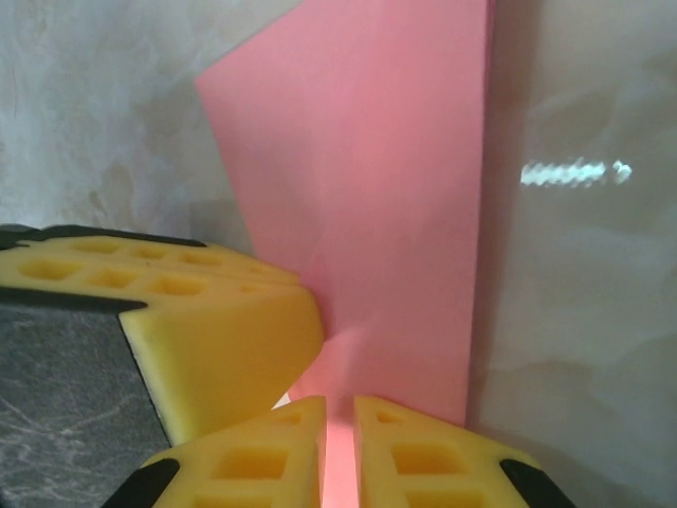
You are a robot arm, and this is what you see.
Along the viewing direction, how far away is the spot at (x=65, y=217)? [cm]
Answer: 18.7
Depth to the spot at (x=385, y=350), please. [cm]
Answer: 8.4
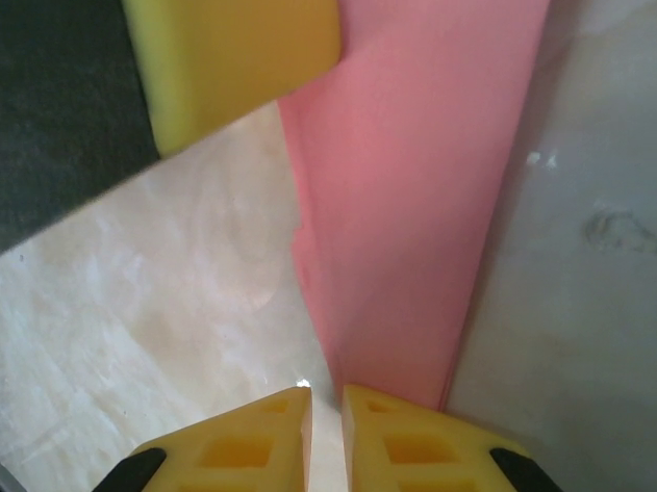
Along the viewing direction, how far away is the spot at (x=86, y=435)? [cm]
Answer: 18.8
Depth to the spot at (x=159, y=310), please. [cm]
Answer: 13.0
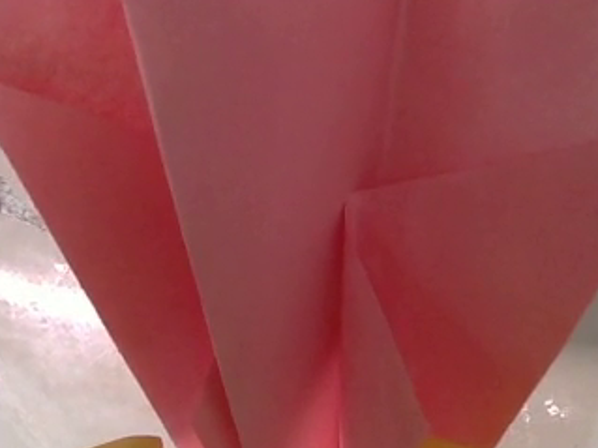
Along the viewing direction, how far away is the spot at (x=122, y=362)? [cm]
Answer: 12.8
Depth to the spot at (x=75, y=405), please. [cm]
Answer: 13.2
